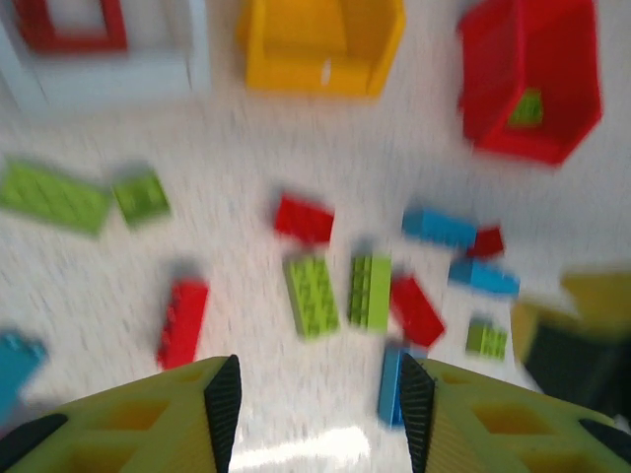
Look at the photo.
Q1. An instruction says 'move ___ from the blue lego at x=424, y=224 to reach the green lego at x=44, y=194' in the camera's view. Which word would make it wrong, right or left?
A. left
B. right
A1. B

Q2. If you read the photo like a line of Hebrew text, does the red lego at x=189, y=295 come after or before the middle?
A. before
B. after
A2. B

Q3. In this photo, which edge of the green lego at x=44, y=194 faces toward the red lego at x=189, y=295: left or right?
A. left
B. right
A3. B

Q4. Cropping away the upper part of the picture bit by bit, which of the blue lego at x=424, y=224 or the red lego at x=189, y=295 is the last to remain?
A. the blue lego
B. the red lego
A4. B

